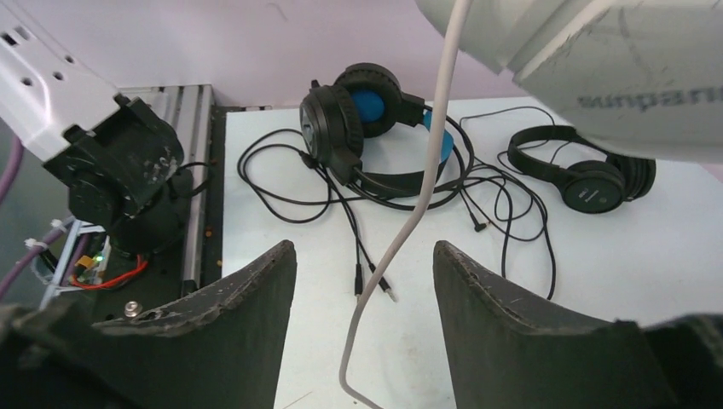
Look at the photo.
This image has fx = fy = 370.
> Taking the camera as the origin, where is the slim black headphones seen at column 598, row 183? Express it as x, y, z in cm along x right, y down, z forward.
(27.7, -2.5, 43.0)
